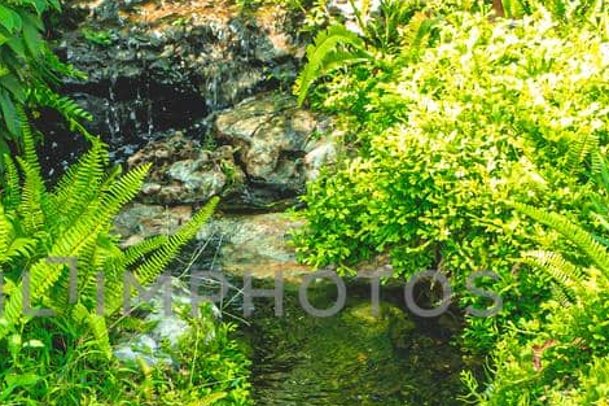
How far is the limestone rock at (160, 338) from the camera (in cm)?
505.5
